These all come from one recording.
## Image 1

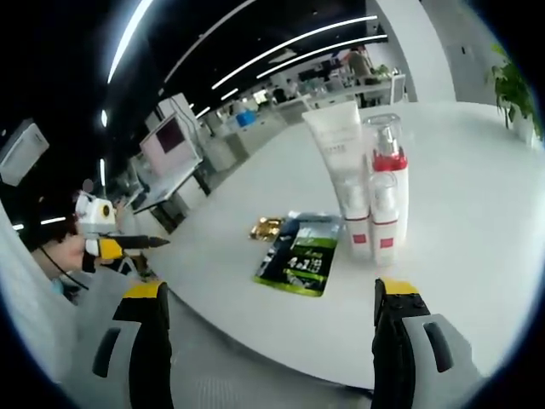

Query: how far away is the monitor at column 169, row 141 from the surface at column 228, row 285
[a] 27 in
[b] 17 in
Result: a
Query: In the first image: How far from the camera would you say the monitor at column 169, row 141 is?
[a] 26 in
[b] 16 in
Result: a
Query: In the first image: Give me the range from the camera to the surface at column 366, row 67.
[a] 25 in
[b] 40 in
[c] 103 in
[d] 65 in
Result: c
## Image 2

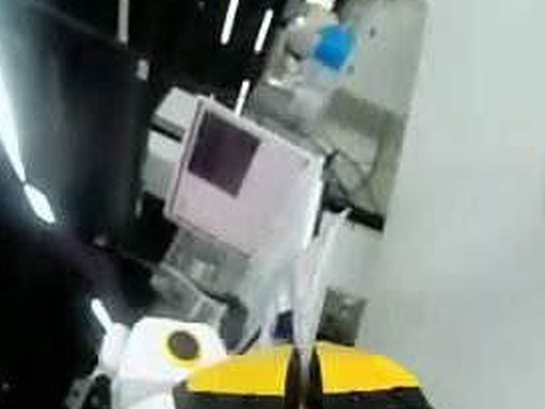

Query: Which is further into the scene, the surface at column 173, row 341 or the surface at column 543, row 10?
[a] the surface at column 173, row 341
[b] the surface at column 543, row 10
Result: b
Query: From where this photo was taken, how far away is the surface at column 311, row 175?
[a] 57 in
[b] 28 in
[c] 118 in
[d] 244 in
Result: b
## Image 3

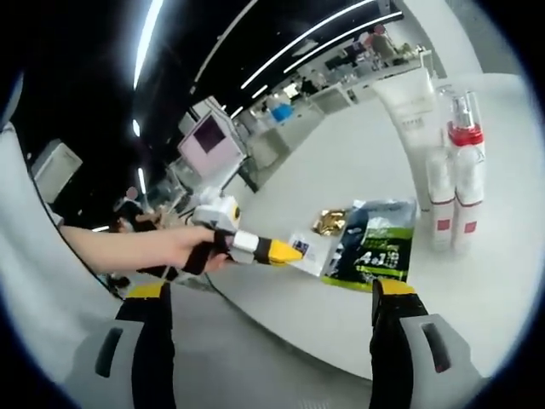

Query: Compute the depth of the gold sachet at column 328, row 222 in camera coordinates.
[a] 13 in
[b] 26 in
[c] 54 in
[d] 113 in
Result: a
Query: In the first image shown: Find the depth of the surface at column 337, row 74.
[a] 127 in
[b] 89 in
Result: a
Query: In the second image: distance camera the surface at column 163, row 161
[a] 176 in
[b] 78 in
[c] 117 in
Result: a
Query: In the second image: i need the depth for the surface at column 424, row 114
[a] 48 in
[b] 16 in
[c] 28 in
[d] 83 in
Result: c
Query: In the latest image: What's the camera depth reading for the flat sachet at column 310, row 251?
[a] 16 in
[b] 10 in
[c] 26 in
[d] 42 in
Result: b
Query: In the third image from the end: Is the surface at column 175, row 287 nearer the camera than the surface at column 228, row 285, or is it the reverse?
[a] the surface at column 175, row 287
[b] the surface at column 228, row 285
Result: b
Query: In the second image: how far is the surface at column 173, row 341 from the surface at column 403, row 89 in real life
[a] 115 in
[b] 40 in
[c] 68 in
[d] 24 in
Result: a
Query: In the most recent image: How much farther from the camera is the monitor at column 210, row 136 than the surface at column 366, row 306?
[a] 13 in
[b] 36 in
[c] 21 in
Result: c
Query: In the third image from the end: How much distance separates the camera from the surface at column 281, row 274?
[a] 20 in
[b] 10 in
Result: b
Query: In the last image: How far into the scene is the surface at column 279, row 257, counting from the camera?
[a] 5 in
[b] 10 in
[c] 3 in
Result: b
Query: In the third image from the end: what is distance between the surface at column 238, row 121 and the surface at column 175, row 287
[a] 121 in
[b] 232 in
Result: a
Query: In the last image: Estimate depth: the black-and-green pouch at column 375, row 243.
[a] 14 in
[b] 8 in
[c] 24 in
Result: b
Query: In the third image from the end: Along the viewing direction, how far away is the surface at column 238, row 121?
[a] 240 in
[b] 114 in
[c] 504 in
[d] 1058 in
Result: b
